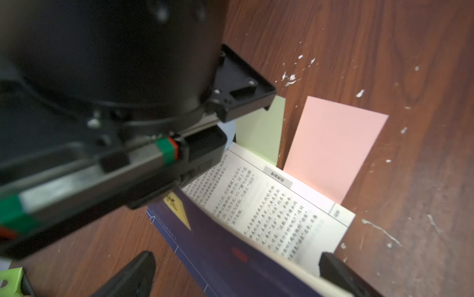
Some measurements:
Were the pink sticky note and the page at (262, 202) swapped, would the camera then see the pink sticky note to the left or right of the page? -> left
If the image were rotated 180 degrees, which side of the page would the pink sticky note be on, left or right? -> left
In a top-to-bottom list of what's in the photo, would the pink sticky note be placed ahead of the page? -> yes
